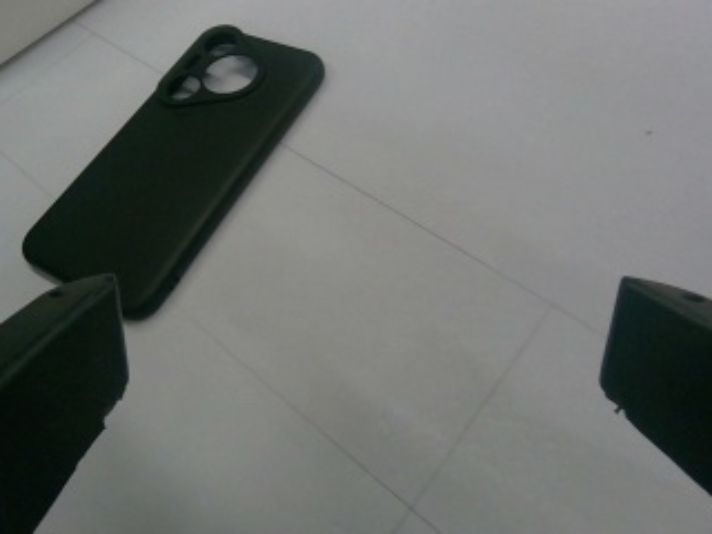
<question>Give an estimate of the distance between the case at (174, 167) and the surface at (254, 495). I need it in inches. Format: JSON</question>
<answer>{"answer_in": 6}</answer>
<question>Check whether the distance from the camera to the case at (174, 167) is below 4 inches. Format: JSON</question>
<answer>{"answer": false}</answer>
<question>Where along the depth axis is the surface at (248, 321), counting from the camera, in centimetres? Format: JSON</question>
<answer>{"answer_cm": 20}</answer>
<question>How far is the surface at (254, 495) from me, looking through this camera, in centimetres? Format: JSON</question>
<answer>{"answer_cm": 17}</answer>
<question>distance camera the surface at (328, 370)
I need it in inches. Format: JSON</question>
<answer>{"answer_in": 7}</answer>
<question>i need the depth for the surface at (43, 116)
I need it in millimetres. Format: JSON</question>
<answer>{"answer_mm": 258}</answer>
